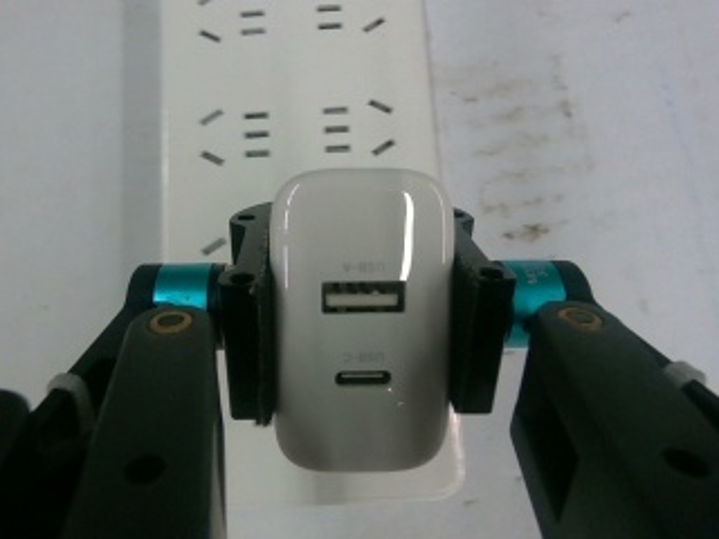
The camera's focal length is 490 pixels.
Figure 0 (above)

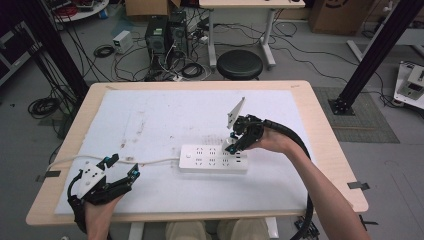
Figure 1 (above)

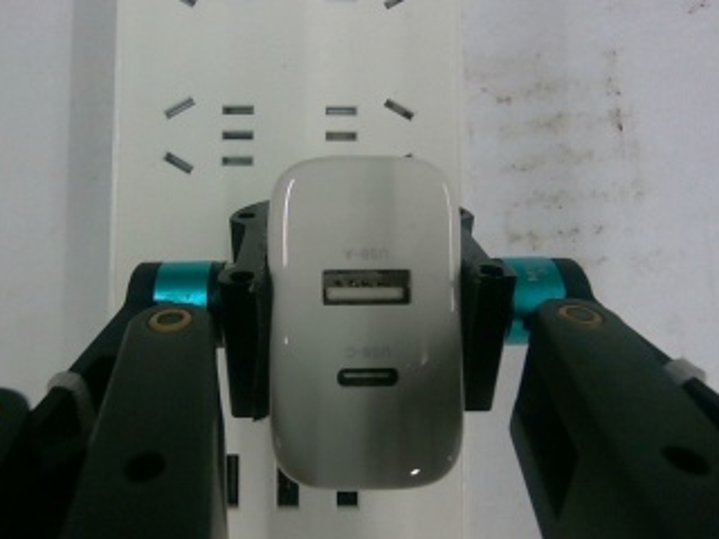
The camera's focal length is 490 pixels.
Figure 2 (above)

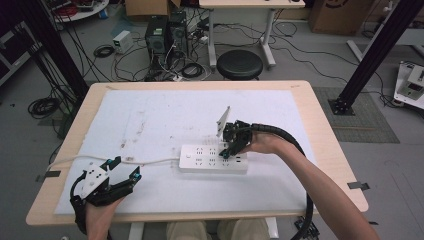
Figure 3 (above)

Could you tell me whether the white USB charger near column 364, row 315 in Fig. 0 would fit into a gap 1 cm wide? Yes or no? No.
